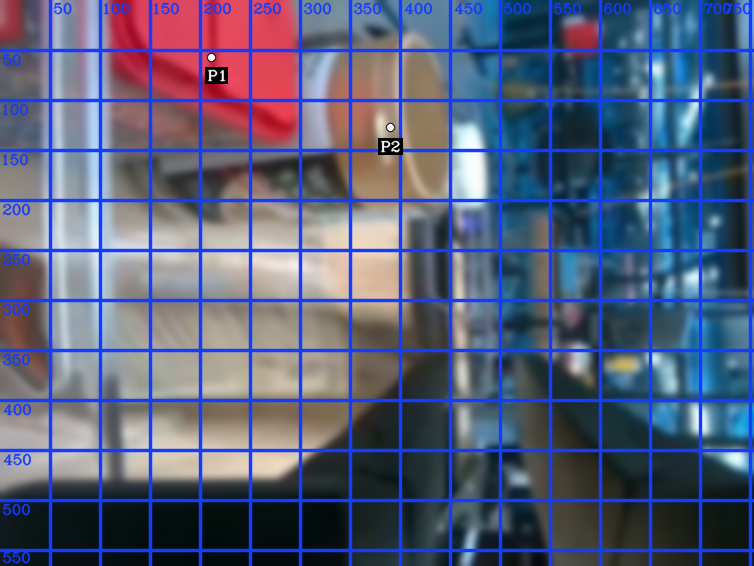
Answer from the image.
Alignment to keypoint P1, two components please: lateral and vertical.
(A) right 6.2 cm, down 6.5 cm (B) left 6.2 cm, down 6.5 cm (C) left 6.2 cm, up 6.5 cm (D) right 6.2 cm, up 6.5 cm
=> C
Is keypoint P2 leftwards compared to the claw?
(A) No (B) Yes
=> B
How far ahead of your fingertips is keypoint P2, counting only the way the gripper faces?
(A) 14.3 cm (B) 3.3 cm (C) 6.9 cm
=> C
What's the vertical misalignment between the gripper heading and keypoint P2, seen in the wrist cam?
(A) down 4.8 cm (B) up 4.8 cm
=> B
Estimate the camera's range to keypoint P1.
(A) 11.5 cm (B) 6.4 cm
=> A
